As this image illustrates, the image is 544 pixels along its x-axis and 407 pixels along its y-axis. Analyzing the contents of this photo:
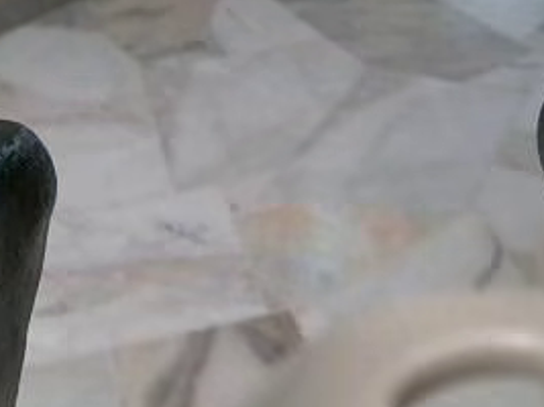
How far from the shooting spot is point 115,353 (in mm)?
1032

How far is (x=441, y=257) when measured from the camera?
1.125 metres

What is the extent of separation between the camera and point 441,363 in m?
0.075

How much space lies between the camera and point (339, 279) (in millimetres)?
1106

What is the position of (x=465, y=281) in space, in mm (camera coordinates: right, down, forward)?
(245, 99, 1089)

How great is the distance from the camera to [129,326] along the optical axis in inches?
41.87

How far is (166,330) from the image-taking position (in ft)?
3.458

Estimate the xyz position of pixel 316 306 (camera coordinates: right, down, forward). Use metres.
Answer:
(0.054, 0.130, 1.073)

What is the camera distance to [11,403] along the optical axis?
0.085 metres

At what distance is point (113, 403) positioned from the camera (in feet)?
3.196

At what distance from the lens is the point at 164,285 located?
3.658 feet

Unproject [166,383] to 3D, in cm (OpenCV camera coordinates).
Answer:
(-12.9, 21.3, 99.3)
